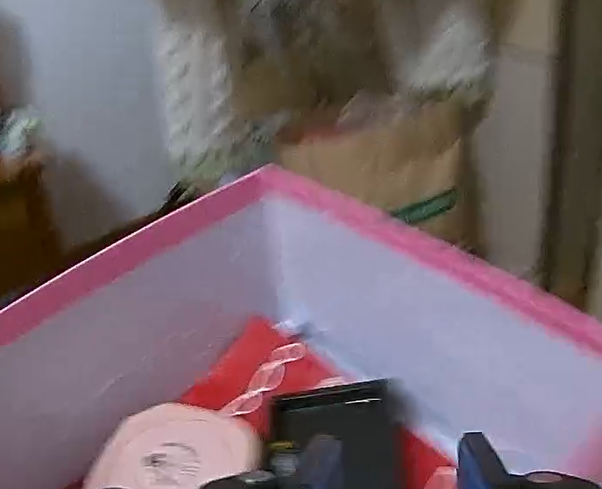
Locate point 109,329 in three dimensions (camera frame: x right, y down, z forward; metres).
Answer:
(-0.090, 0.038, 0.294)

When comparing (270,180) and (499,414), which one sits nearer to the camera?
(499,414)

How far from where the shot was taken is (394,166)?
1.10m

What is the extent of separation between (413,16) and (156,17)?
456 millimetres

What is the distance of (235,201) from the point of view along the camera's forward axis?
320mm

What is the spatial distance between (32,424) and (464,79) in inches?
41.06

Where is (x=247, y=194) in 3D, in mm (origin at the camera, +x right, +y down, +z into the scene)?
(-27, -25, 324)

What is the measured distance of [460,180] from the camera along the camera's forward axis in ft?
3.94

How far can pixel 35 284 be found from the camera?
3.793 feet

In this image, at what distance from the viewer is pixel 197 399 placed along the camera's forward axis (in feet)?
1.09

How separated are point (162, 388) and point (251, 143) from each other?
83.3 centimetres

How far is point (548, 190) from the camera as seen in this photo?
3.816 feet

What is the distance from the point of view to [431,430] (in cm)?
28.9

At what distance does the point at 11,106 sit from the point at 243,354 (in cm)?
122.9

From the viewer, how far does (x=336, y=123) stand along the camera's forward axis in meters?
1.18

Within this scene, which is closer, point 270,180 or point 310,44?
point 270,180

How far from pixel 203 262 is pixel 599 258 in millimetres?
899

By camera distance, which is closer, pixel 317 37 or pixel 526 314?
pixel 526 314

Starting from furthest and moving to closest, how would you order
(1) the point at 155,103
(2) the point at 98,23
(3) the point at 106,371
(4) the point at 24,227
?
(1) the point at 155,103 > (2) the point at 98,23 > (4) the point at 24,227 > (3) the point at 106,371

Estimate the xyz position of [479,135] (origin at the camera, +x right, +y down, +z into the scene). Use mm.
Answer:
(355, -224, 1272)

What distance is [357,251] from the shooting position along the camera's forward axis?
0.963 ft

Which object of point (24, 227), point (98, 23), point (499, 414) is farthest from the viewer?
point (98, 23)

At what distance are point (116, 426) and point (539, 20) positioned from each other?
1004mm
